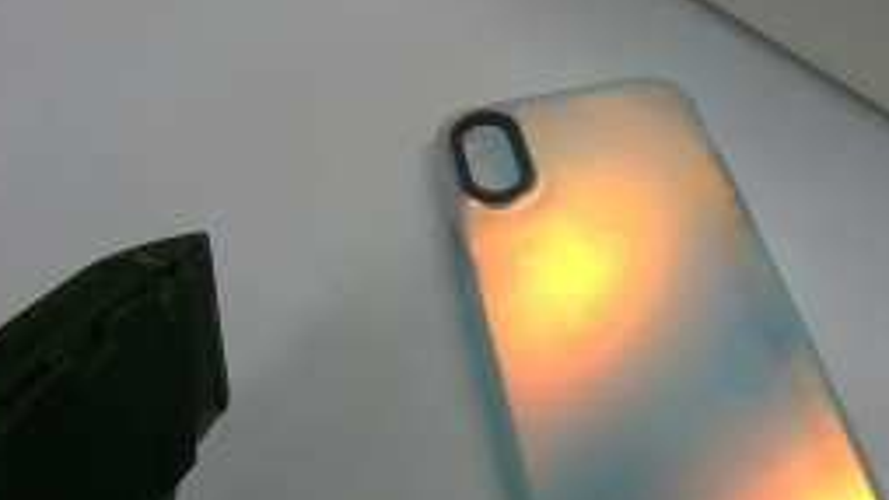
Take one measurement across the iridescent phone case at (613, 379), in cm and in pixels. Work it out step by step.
Actual span ≈ 7.8 cm
Edge pixels: (496, 409), (802, 333)
Apparent span = √((802 - 496)² + (409 - 333)²) = 315 px
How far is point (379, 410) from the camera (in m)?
0.17
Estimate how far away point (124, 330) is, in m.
0.07
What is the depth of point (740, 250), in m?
0.20
